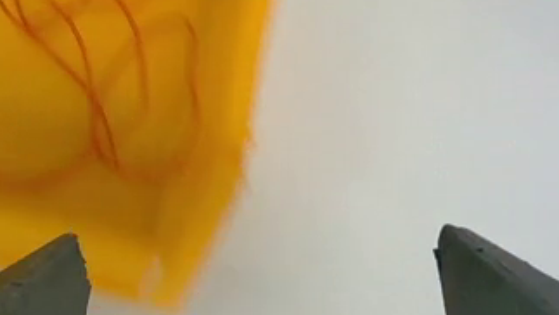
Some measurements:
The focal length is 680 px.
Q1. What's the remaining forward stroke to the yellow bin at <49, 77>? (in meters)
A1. Roughly 0.127 meters ahead of the tips.

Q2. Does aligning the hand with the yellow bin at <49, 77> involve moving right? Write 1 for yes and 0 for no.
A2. 0

